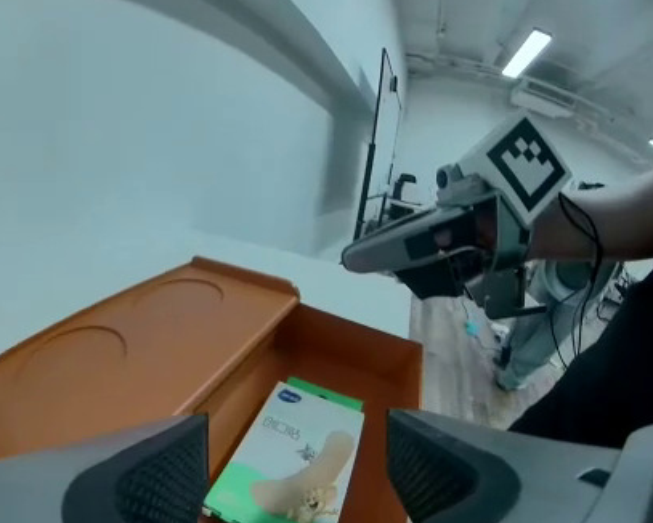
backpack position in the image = not in this picture
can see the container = yes
